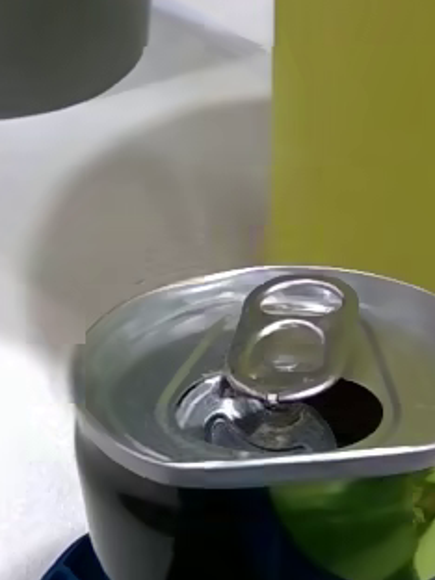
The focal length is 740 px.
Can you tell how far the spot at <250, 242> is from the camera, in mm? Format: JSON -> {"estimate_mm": 296}
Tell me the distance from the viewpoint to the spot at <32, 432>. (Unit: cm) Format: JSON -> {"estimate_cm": 23.5}
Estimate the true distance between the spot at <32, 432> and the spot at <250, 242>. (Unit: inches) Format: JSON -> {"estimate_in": 4.5}
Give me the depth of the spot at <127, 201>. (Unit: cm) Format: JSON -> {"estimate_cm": 30.9}
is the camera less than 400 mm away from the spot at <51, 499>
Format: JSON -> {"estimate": true}
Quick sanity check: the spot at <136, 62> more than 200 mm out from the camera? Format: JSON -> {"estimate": true}
